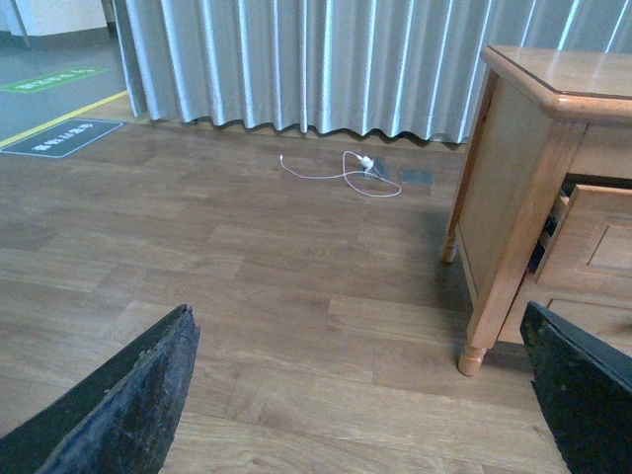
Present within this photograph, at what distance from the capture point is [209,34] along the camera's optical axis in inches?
62.65

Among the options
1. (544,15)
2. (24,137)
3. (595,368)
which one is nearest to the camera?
(595,368)

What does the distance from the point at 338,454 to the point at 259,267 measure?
1.664 feet

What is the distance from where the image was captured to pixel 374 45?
156.8 centimetres

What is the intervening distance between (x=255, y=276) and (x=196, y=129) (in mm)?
1103

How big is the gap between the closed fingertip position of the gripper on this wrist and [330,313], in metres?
0.78

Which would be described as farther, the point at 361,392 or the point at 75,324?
the point at 75,324

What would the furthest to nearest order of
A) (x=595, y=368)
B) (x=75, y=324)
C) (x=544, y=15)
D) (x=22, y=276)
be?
(x=544, y=15)
(x=22, y=276)
(x=75, y=324)
(x=595, y=368)

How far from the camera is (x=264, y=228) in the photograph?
1.15m

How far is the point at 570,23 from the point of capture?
1443 mm

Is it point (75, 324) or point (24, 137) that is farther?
point (24, 137)

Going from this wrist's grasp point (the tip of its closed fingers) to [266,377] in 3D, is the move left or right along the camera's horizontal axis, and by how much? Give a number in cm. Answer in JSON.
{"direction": "left", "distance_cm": 10.1}

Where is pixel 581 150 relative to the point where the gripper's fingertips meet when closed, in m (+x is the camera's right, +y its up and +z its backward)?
(0.306, 0.131, -0.363)

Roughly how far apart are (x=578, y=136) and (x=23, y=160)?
5.712ft

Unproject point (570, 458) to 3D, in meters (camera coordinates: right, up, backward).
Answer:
(0.053, -0.045, -0.082)

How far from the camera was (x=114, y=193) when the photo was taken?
1.28 meters

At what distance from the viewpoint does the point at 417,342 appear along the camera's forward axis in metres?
0.81

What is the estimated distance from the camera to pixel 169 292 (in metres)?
0.91

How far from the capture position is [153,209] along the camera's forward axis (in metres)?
1.20

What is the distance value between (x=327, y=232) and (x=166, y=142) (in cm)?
93.5

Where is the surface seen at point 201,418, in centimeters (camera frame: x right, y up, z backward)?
(-19.0, -29.2, -65.0)

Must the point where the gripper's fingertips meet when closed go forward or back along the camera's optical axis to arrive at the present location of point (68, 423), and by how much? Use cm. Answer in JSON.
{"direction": "back", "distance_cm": 3.9}

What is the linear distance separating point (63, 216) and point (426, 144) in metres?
1.43

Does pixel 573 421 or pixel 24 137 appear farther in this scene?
pixel 24 137

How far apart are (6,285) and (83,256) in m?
0.17

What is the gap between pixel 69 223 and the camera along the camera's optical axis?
1.12 metres

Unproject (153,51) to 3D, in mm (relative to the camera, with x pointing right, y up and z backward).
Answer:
(-701, 822, -1684)
